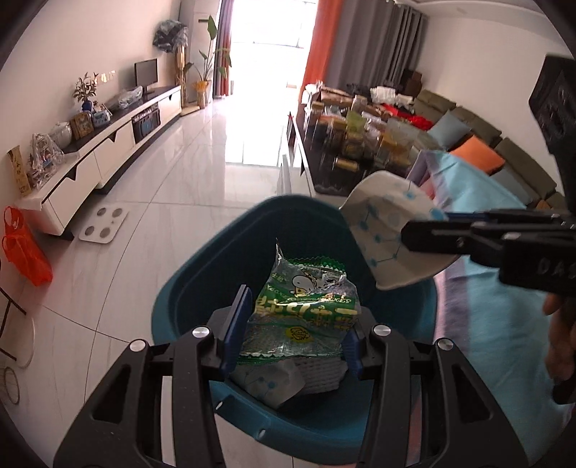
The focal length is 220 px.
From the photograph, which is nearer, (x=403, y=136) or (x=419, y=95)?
(x=403, y=136)

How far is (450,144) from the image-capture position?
1538 mm

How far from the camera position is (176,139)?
1.69 meters

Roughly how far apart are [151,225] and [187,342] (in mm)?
1129

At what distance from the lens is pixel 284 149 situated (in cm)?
178.9

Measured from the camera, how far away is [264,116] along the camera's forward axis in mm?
2354

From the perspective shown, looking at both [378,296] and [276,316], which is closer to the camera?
[276,316]

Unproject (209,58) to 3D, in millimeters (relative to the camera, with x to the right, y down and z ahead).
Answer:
(-1070, -2293, 2085)

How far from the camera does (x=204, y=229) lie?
102.1 centimetres

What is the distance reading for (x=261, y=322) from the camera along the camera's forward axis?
96mm

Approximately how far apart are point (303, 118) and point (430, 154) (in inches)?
47.89

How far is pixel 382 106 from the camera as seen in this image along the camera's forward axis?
6.979ft

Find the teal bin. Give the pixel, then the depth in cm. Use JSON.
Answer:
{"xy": [202, 273], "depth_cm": 16.4}

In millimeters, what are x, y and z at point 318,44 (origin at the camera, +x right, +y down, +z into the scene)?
(397, -2702, 2294)

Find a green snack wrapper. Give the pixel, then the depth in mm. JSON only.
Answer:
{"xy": [306, 309], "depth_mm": 87}

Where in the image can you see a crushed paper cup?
(389, 230)

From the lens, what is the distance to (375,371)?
62 millimetres

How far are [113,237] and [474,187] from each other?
4.354ft

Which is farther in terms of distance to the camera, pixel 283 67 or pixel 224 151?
pixel 283 67

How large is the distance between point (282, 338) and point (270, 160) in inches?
64.71
